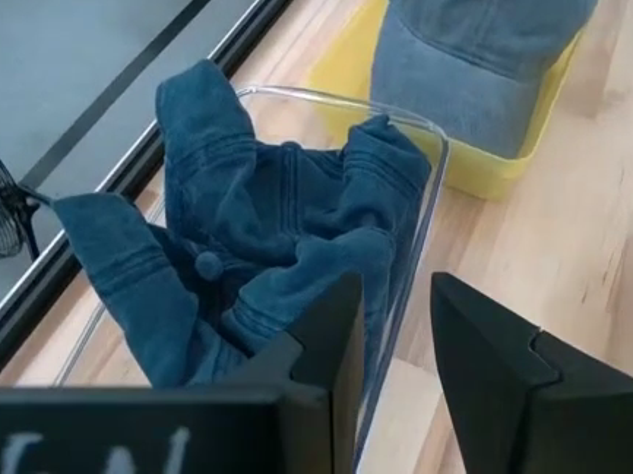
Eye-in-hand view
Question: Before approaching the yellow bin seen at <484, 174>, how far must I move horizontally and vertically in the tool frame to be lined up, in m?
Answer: 0.088 right; 0.040 down

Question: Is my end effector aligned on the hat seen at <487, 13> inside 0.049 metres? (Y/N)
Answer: N

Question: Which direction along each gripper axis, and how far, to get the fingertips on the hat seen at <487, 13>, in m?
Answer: 0.090 right; 0.078 up; 0.298 forward

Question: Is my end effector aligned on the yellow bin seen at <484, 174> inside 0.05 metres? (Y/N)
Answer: N

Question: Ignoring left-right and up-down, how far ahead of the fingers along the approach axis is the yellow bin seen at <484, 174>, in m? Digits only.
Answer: 0.260

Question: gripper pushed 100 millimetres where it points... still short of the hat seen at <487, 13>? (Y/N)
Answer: Y

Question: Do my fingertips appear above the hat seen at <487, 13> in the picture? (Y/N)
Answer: N

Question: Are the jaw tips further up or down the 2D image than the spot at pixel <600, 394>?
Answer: up

